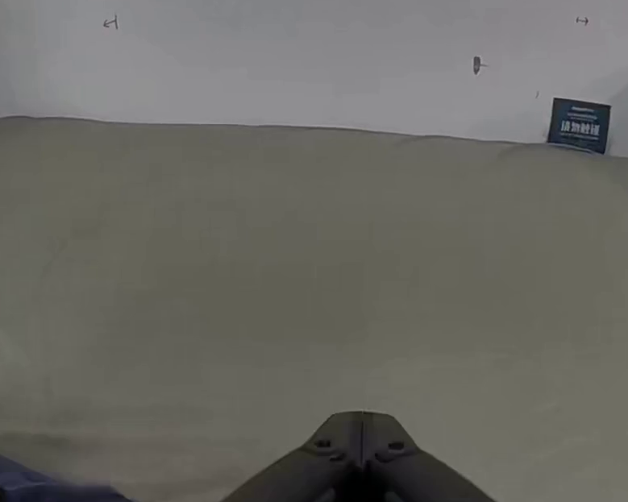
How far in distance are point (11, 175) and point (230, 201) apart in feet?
1.549

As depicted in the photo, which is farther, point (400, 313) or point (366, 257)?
point (366, 257)

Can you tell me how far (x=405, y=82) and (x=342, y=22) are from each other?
0.715ft

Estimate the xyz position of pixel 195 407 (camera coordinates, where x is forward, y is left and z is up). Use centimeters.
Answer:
(31.6, 8.7, -11.3)

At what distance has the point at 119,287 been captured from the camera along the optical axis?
448 mm

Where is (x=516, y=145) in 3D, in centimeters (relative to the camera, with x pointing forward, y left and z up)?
(100.5, -48.4, 25.1)

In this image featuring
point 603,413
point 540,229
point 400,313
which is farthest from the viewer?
point 540,229

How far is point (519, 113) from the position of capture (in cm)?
107.1

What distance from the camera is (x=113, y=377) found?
1.104 feet

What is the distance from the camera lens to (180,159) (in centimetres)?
83.6

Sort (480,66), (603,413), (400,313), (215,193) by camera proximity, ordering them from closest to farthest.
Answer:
1. (603,413)
2. (400,313)
3. (215,193)
4. (480,66)

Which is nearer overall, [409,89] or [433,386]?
[433,386]

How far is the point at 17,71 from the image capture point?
1.173 metres

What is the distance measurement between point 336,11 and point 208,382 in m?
0.968

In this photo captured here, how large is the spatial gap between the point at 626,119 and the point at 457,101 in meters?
0.501

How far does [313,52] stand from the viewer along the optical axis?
107.0 cm

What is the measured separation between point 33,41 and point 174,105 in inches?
20.65

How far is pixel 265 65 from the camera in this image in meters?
1.098

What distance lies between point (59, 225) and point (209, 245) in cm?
23.0

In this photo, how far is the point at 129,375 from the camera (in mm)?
340

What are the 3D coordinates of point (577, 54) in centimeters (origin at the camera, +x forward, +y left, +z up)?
(97.3, -67.4, 50.5)

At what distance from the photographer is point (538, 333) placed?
1.260 feet

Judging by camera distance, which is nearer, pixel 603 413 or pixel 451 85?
pixel 603 413
